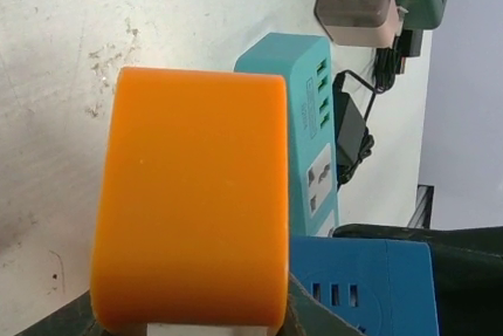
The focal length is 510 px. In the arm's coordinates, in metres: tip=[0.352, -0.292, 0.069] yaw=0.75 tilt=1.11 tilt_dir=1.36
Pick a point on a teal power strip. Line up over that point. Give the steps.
Teal power strip: at (290, 55)
Spot straight below the gripper: (68, 225)
Offset right in the image: about 0.119 m
Offset up in the image: about 0.053 m
Image right, in the arm's axes = (cos(yaw), sin(yaw)) = (cos(0.75), sin(0.75)) = (0.732, 0.682)
Image up, in the arm's axes = (-sin(yaw), cos(yaw)) = (-0.682, 0.732)
Move = offset right * image right + offset up * image up = 0.119 * (0.732, 0.682) + 0.053 * (-0.682, 0.732) = (0.051, 0.120) m
Target = tip + move = (0.352, -0.292) + (0.051, 0.120) = (0.403, -0.172) m
Distance to move = sqrt(0.051^2 + 0.120^2) = 0.130 m
Already lined up (within 0.02 m)? 0.130 >= 0.02, so no
